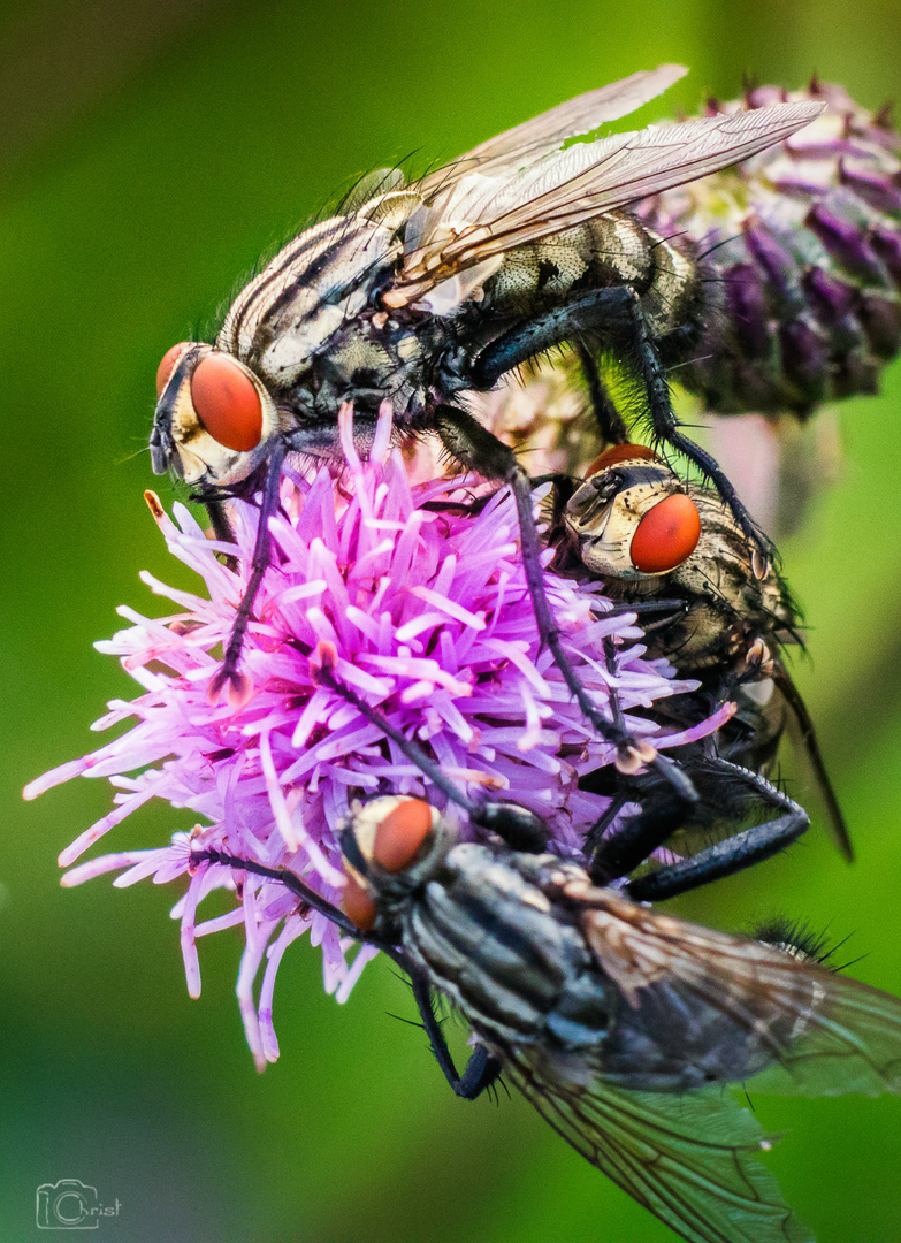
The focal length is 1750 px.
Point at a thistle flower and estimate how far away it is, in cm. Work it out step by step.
Position in the image: (313, 744)
Edge pixels: (65, 878), (592, 585)
Apparent size = √((592 - 65)² + (878 - 585)²) = 603 px
True size ≈ 1.3 cm
Distance from the camera = focal length · true size / apparent size = 1750 · 1.3 / 603 = 3.8 cm
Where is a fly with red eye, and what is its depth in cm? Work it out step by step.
Position in the image: (453, 319)
Edge pixels: (196, 493), (817, 105)
Apparent size = √((817 - 196)² + (493 - 105)²) = 732 px
True size ≈ 1.5 cm
Distance from the camera = focal length · true size / apparent size = 1750 · 1.5 / 732 = 3.6 cm
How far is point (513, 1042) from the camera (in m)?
0.03
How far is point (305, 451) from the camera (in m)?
0.04
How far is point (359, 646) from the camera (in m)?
0.04
